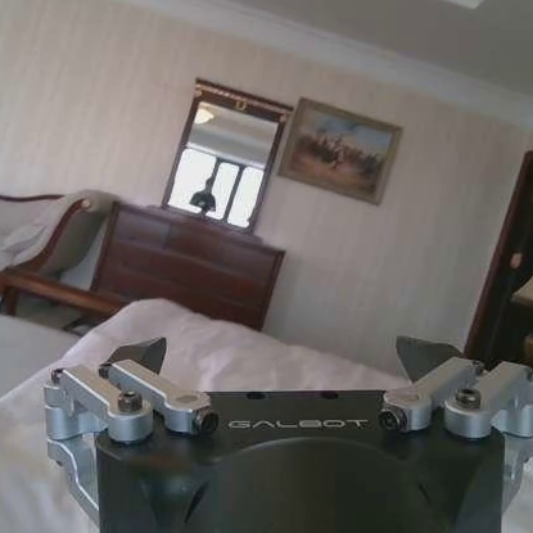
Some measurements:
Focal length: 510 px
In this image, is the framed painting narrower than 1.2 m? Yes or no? yes
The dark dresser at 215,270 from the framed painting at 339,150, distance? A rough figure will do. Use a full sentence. The dark dresser at 215,270 and the framed painting at 339,150 sit about 1.3 m from each other.
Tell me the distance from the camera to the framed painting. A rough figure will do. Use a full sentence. The range from the camera to the framed painting is 3.7 m.
